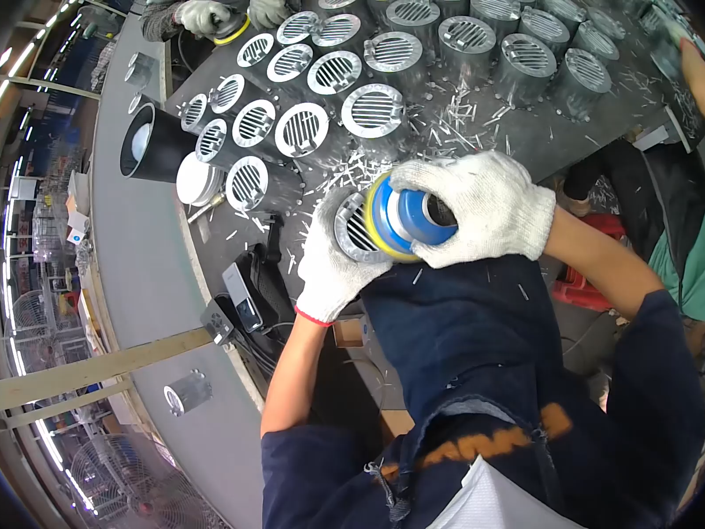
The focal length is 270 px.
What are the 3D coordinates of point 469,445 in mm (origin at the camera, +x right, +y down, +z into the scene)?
(127, 200, 229)

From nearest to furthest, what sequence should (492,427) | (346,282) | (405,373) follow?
(492,427) < (346,282) < (405,373)

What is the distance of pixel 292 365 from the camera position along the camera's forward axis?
1.176 ft

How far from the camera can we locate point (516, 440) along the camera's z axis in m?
0.201

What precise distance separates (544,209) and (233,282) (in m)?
0.498

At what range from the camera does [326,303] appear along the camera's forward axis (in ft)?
1.179

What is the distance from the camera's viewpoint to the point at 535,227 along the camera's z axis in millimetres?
203

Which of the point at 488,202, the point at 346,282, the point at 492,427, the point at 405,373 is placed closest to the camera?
the point at 488,202

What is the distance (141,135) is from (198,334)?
525mm

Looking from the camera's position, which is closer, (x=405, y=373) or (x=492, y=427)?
(x=492, y=427)

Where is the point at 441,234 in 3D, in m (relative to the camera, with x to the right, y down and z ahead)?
(0.083, -0.028, 0.243)

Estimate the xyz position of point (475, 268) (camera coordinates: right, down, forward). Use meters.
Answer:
(0.248, 0.008, 0.510)

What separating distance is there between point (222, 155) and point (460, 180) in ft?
1.316

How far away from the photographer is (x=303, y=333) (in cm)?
36.4

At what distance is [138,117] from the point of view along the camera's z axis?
43.6cm

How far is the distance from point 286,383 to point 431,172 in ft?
1.071

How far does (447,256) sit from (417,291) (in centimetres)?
31.6

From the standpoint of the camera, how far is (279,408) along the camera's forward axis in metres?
0.344

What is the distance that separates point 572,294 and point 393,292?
0.876 metres

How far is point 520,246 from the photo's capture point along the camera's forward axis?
0.217 metres

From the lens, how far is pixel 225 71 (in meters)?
0.563
